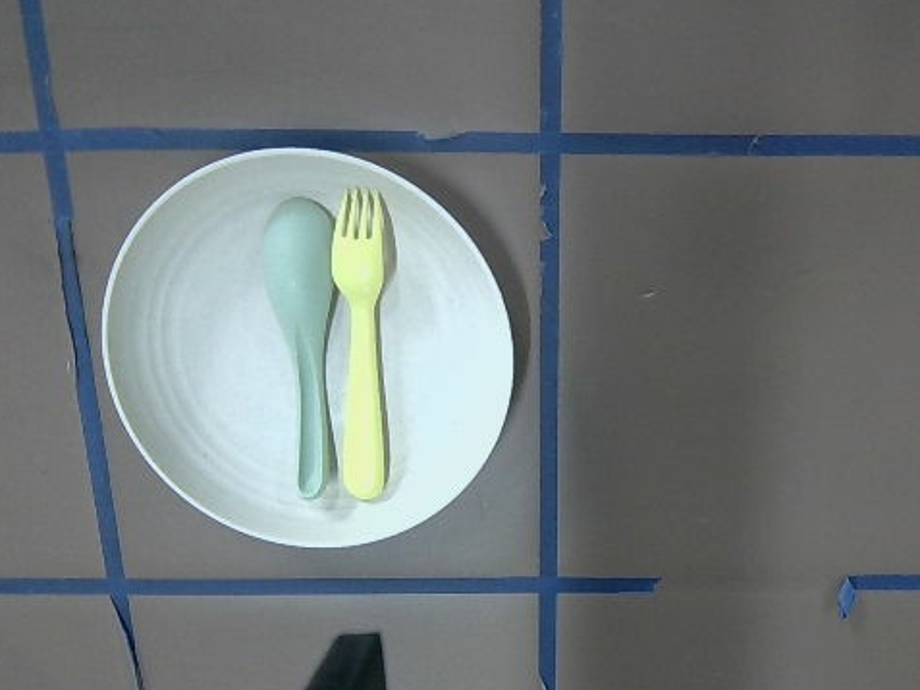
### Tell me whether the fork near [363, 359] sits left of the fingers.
Yes

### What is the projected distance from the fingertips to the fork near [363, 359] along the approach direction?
Roughly 30.2 cm

